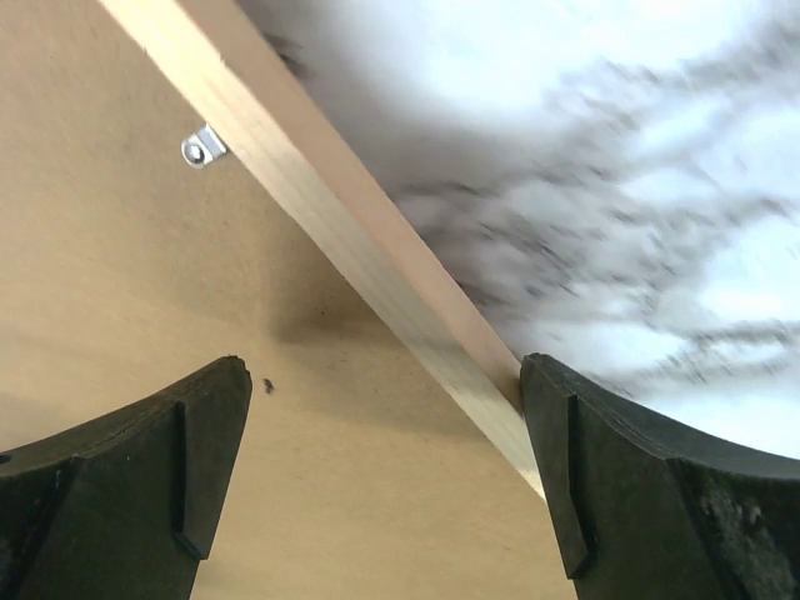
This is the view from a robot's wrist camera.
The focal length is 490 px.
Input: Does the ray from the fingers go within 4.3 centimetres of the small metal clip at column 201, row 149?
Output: no
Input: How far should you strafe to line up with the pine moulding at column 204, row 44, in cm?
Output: 3.6 centimetres left
